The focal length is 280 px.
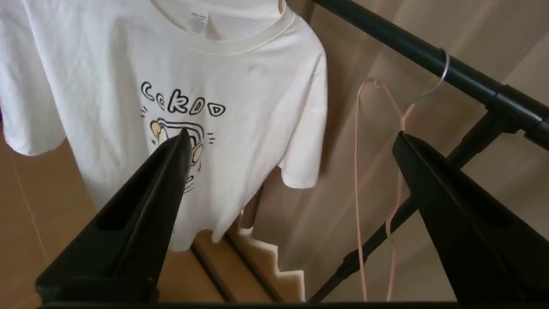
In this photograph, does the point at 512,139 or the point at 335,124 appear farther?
the point at 335,124

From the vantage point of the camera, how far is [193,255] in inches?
50.83

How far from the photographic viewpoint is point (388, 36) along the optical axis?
12.36 inches

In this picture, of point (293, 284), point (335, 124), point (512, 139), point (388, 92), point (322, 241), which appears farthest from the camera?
point (293, 284)

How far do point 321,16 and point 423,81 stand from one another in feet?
0.78

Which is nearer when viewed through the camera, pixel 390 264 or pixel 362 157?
pixel 362 157

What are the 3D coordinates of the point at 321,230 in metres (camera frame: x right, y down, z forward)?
(0.173, 0.277, 1.019)

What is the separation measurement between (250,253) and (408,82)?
1.08 m

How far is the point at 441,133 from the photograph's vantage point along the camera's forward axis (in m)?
0.54

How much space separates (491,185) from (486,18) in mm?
298

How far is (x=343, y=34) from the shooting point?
573 mm

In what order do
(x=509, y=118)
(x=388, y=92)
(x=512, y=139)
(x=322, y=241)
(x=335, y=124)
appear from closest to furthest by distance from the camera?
(x=509, y=118) < (x=512, y=139) < (x=388, y=92) < (x=335, y=124) < (x=322, y=241)

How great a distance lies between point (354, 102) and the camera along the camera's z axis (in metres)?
0.62

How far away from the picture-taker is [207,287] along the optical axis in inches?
47.98

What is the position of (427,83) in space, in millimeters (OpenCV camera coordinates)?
(295, -134, 536)

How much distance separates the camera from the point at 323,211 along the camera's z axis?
935 millimetres

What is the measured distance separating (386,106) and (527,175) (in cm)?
26.8

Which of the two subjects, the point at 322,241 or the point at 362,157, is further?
the point at 322,241

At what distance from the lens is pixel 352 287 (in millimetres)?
1041

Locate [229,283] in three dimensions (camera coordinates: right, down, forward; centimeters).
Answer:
(-19.5, 57.6, 124.3)

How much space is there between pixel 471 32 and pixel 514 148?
0.21 meters

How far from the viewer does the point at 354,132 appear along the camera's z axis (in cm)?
66.5

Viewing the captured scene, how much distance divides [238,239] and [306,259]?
35.4 cm
